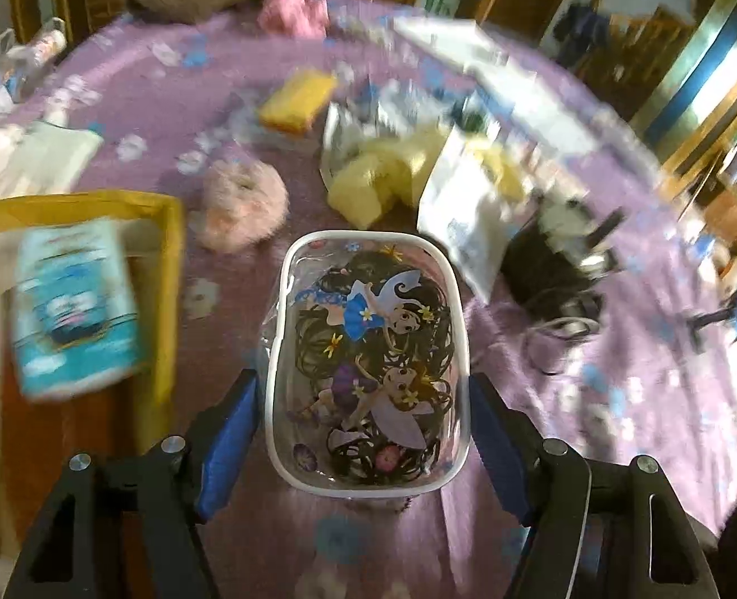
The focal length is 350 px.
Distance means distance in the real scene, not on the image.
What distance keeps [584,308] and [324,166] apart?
0.185 metres

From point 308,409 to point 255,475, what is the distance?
5.2 cm

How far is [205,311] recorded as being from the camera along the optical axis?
151 millimetres

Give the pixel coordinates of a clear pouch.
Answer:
[367, 364]

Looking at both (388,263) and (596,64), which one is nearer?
(388,263)

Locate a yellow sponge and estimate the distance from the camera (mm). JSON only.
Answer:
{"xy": [300, 96], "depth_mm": 211}

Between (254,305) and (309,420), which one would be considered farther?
(254,305)

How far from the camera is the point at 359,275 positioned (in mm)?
119

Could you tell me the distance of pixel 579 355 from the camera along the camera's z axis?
0.193 m

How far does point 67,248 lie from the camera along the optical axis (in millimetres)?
99

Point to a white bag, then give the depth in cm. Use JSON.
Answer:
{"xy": [463, 217], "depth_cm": 17.3}

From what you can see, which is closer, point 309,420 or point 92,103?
point 309,420

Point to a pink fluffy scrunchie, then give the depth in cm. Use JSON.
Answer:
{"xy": [244, 203], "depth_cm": 15.3}

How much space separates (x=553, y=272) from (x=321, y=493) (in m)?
0.155

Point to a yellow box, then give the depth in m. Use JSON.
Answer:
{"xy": [168, 262], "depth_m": 0.117}

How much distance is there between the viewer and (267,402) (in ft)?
0.321

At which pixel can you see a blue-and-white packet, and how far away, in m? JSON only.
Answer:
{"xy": [75, 307], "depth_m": 0.095}

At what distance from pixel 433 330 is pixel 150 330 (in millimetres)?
102

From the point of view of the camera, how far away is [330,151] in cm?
20.0

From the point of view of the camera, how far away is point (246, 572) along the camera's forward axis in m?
0.103

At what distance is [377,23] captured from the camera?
0.370m

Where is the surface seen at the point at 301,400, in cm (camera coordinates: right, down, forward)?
(-2.1, 3.1, 10.3)

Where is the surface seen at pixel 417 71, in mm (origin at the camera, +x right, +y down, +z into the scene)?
(53, -242, 308)
